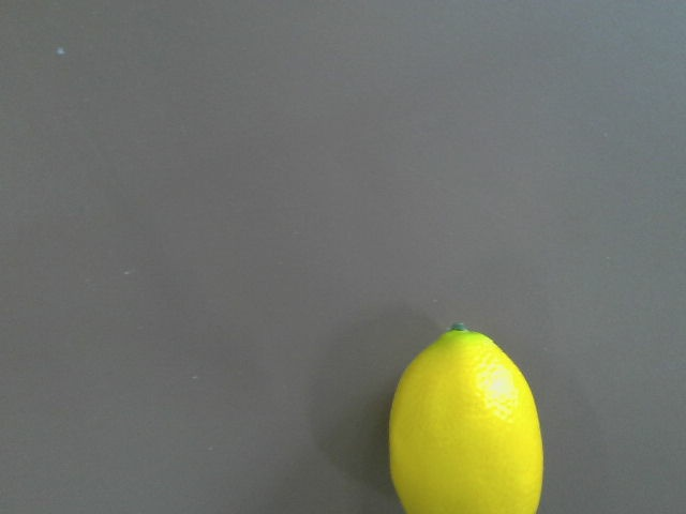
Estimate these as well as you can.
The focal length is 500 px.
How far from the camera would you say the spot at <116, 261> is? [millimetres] Maybe 233 millimetres.
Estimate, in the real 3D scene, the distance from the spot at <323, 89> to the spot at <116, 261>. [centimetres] Estimated: 12.8 centimetres.
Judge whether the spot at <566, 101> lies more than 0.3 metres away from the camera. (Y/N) N
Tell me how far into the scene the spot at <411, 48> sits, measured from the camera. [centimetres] Around 24.4 centimetres.
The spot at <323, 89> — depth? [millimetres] About 240 millimetres from the camera.
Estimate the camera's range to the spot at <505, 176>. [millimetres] It's roughly 250 millimetres from the lens.
